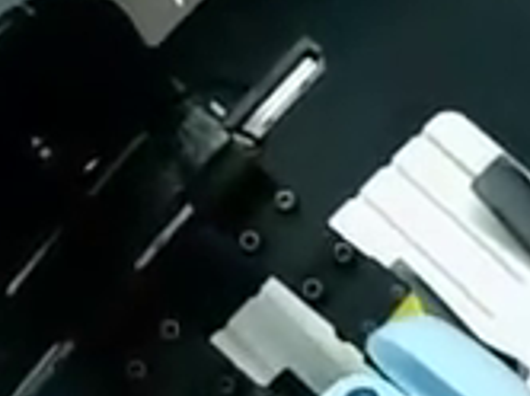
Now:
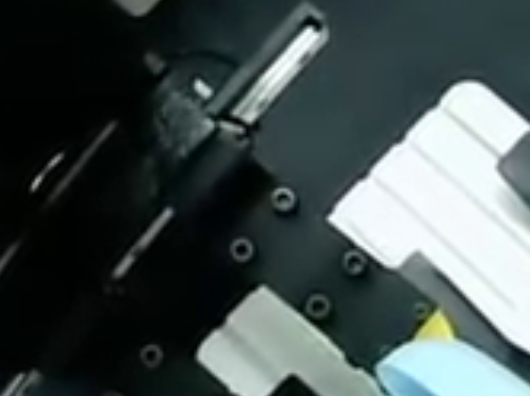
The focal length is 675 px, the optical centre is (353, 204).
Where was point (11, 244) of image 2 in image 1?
[53, 231]
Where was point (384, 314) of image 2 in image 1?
[369, 293]
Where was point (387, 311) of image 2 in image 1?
[372, 291]
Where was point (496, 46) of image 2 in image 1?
[475, 79]
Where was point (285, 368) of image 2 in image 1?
[280, 365]
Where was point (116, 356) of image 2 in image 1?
[140, 326]
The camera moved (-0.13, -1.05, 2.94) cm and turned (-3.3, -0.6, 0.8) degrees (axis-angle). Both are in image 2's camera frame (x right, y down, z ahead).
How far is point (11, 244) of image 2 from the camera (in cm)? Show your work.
Same point in image 1: (53, 231)
Lens distortion: too large to triangulate
Depth ≈ 13.5 cm
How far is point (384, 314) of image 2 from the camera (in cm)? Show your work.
Same point in image 1: (369, 293)
Lens distortion: small
Corrected for the turn = (369, 293) rotated by (3.3, 0.6, -0.8) degrees = (377, 253)
Disparity in y = 253 − 314 = -61 px
Pixels from centre = 253 − 204 = 49 px
Depth = (focal length × move down − pixels from centre × move ahead) / disparity = (675 × (-1.05) − 49 × 2.94) / (-61) = (-708.75 − 144.06) / (-61) = -852.81 / (-61) = 14.0 cm
